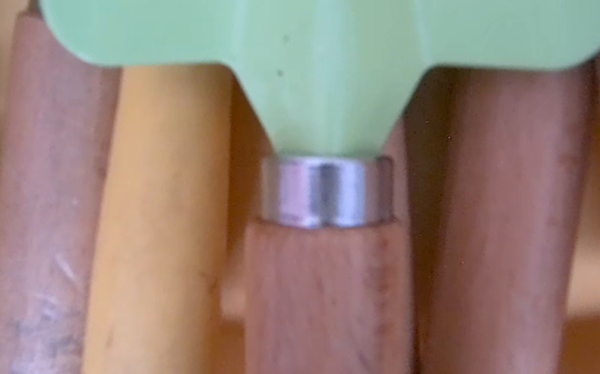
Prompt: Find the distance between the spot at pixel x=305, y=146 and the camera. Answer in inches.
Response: 2.6 inches

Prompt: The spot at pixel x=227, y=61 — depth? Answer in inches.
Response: 2.7 inches

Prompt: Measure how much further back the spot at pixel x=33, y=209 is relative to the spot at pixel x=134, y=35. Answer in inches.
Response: 1.0 inches

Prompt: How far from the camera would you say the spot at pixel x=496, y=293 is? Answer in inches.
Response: 3.1 inches

